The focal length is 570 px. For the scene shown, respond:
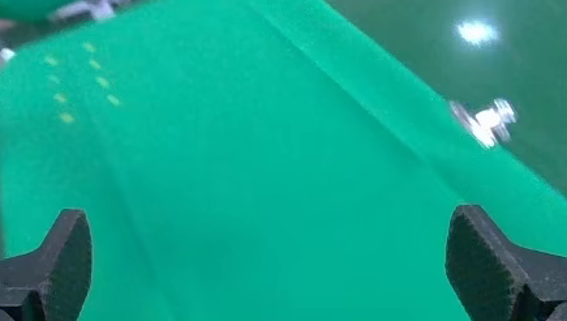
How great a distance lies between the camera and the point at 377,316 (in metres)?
0.53

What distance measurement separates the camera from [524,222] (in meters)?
0.58

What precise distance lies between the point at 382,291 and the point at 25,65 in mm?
765

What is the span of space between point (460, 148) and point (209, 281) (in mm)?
320

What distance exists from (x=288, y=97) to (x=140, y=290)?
33.7cm

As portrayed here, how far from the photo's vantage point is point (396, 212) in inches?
24.11

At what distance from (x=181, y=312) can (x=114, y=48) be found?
0.57 metres

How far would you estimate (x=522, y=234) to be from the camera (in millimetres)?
568

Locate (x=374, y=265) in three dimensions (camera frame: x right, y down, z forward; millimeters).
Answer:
(89, 105, 570)

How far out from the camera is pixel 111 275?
1.998 feet

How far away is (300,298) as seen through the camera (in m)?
0.56

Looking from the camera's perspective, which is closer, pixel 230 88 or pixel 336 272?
pixel 336 272

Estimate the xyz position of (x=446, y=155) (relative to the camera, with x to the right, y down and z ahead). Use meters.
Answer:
(0.182, -0.004, 0.659)

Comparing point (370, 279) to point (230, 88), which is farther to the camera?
point (230, 88)

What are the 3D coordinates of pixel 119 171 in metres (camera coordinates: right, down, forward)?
(-0.218, 0.015, 0.737)

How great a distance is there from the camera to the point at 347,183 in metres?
0.66

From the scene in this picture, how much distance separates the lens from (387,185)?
2.102 feet

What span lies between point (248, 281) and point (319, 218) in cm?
10.6

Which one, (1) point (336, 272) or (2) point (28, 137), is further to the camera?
(2) point (28, 137)

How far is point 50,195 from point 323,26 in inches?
18.73

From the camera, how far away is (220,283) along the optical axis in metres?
0.58
